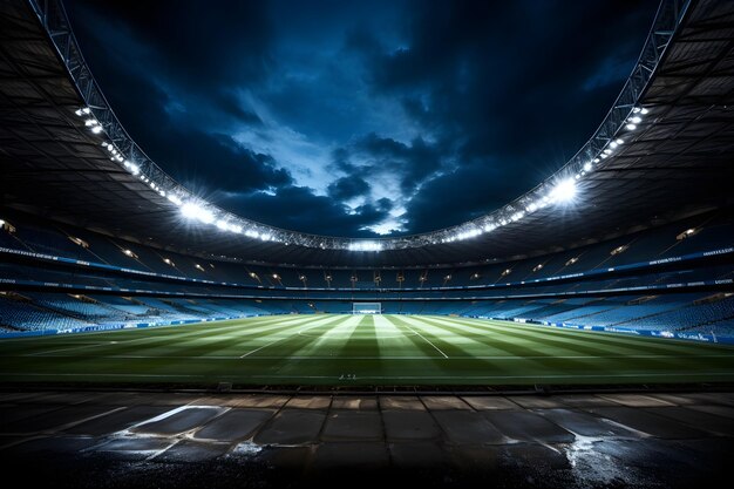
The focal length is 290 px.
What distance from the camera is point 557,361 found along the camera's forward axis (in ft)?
40.0

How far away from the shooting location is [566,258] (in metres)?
40.8

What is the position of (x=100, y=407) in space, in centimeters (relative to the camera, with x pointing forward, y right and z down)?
(661, -615, 376)

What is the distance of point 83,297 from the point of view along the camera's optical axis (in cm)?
2983

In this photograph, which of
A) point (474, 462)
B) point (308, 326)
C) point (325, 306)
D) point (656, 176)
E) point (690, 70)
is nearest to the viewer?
point (474, 462)

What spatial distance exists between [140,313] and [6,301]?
1005 centimetres

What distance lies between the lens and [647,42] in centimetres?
1144

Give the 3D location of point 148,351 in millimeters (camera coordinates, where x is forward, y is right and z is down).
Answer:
(14414, -10998, 5366)

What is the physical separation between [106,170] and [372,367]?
21.9 metres

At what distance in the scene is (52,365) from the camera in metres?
11.2

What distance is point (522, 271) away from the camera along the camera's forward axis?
46.8 meters

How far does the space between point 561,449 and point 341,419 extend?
3.92 meters

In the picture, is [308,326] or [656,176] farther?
[308,326]

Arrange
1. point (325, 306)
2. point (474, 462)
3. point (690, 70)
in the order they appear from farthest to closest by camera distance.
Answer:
point (325, 306)
point (690, 70)
point (474, 462)

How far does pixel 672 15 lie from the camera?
1016 centimetres

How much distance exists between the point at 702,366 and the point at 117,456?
18782mm

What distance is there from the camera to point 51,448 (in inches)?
186

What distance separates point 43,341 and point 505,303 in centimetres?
5236

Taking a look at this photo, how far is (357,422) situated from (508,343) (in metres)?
14.5

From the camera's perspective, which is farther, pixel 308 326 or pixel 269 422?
pixel 308 326

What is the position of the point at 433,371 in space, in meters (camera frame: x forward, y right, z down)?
(10.53, 2.43, 4.65)

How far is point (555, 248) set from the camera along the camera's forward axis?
4359 centimetres
